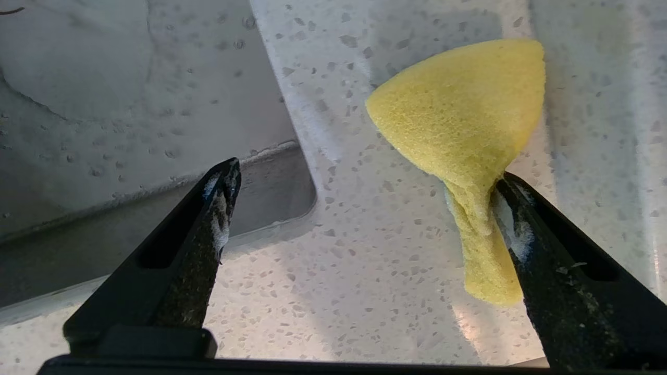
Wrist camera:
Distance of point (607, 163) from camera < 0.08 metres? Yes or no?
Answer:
no
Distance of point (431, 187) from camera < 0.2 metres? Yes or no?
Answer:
yes
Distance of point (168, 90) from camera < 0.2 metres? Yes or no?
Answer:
no
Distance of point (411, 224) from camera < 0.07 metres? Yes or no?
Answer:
no
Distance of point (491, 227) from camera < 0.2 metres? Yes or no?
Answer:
yes
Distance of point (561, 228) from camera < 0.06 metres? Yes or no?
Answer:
no
